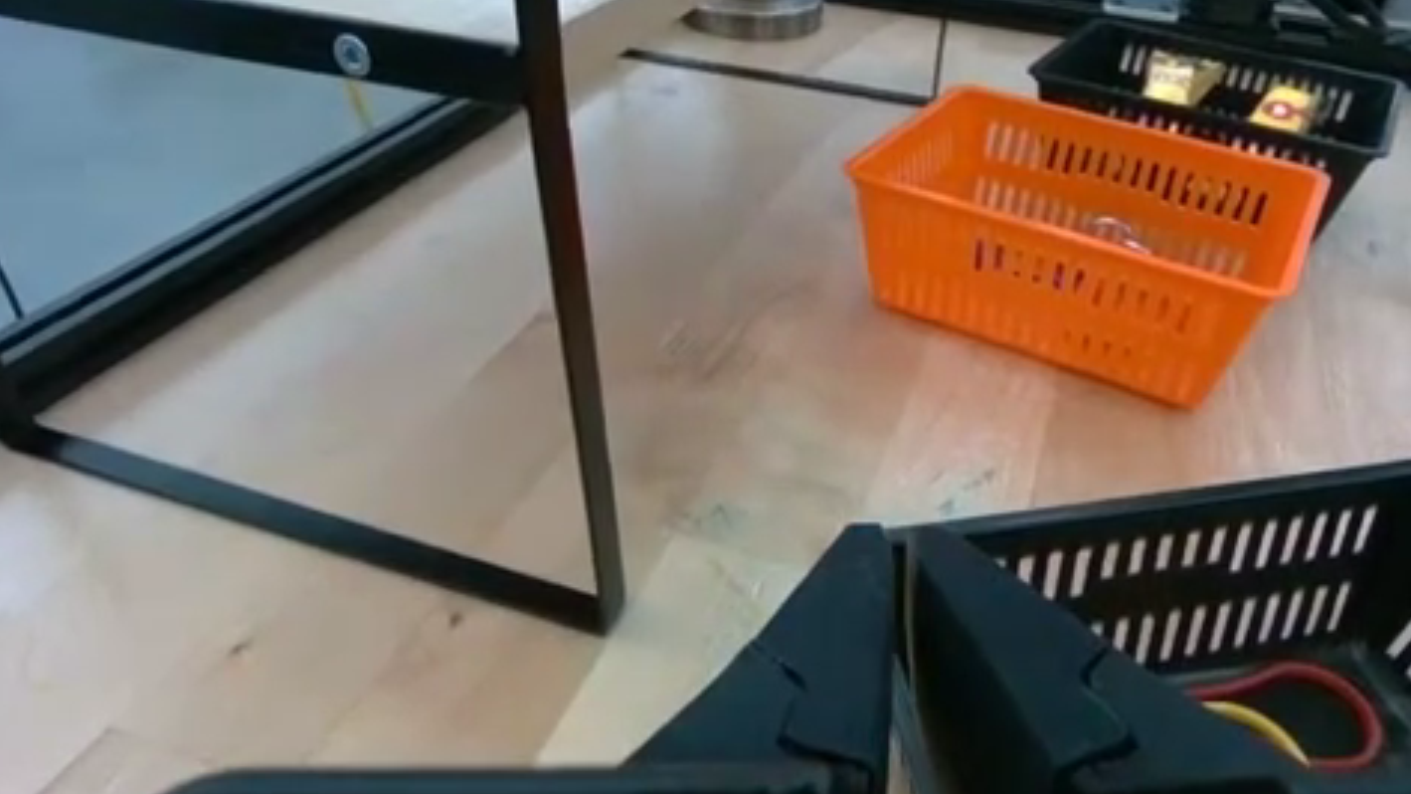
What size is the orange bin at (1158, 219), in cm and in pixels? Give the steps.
Physical size ≈ 14.4 cm
Opposite edges: (857, 190), (1280, 296)
Apparent size = √((1280 − 857)² + (296 − 190)²) = 436 px
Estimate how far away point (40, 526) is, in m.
0.279
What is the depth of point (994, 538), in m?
0.215
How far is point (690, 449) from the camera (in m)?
0.313
